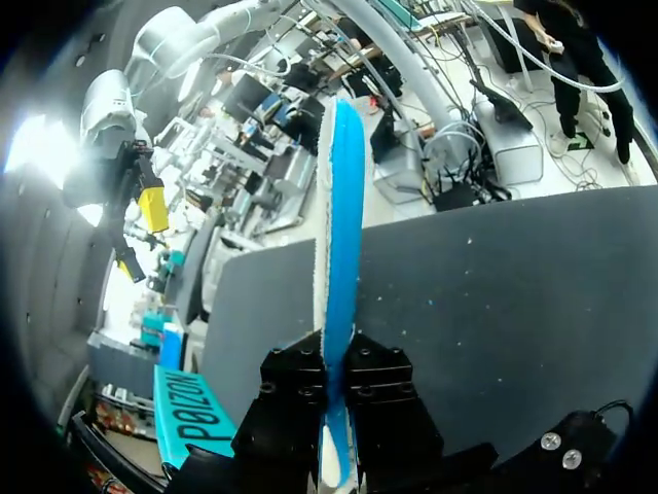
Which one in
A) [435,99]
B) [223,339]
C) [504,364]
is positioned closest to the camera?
[504,364]

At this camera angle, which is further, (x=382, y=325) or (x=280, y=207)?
(x=280, y=207)

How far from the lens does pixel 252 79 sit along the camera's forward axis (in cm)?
140.0

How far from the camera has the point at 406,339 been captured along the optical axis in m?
0.174

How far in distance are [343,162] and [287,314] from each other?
0.914 ft

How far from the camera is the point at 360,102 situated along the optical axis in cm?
219.5

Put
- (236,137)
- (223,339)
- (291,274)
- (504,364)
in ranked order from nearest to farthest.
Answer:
(504,364), (291,274), (223,339), (236,137)

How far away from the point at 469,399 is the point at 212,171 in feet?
13.372

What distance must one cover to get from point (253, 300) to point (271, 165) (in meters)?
1.723

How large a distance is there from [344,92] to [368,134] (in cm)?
177.1

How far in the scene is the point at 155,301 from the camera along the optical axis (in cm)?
379.1

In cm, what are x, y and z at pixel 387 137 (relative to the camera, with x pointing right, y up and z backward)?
(22.6, 55.1, -89.5)

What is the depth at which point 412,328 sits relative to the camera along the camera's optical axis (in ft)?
0.574

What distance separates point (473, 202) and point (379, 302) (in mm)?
821

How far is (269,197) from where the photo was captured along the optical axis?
2221mm

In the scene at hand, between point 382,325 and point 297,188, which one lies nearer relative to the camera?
point 382,325

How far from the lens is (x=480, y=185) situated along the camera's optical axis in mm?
766

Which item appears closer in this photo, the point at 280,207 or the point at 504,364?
the point at 504,364

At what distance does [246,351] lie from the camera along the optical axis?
1.151 feet

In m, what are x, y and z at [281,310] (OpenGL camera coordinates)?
(-0.088, -0.085, -0.319)

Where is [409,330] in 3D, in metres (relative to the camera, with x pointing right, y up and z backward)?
(0.062, -0.066, -0.176)

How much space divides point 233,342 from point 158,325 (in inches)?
62.90

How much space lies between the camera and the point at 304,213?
1899 mm
